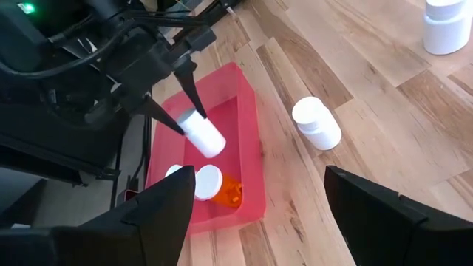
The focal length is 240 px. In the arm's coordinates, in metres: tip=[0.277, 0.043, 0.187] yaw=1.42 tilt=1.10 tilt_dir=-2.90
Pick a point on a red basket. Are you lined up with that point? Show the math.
Red basket: at (225, 91)
Going straight down, the gripper lands at: (369, 242)
Offset right in the picture ≈ -0.167 m
Offset up in the picture ≈ 0.274 m
Picture right, in the arm's axes = (cos(yaw), sin(yaw)) = (cos(1.42), sin(1.42)) = (0.150, 0.989)
Picture up, in the arm's axes = (-sin(yaw), cos(yaw)) = (-0.989, 0.150)
Move = offset right × picture right + offset up × picture up = -0.167 × (0.150, 0.989) + 0.274 × (-0.989, 0.150) = (-0.296, -0.124) m
Goal = tip + move = (0.277, 0.043) + (-0.296, -0.124) = (-0.019, -0.081) m
Distance to move = √((-0.296)² + (-0.124)²) = 0.321 m
Lined up (within 0.02 m)? 0.321 ≥ 0.02, so no
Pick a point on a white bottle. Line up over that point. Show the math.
White bottle: at (312, 117)
Going straight down, the gripper lands at: (369, 242)
Offset right in the picture ≈ -0.009 m
Offset up in the picture ≈ 0.116 m
Picture right, in the arm's axes = (cos(yaw), sin(yaw)) = (cos(1.42), sin(1.42)) = (0.150, 0.989)
Picture up, in the arm's axes = (-sin(yaw), cos(yaw)) = (-0.989, 0.150)
Move = offset right × picture right + offset up × picture up = -0.009 × (0.150, 0.989) + 0.116 × (-0.989, 0.150) = (-0.116, 0.008) m
Goal = tip + move = (0.277, 0.043) + (-0.116, 0.008) = (0.161, 0.051) m
Distance to move = √((-0.116)² + 0.008²) = 0.116 m
Lined up before the move (within 0.02 m)? 0.116 ≥ 0.02, so no
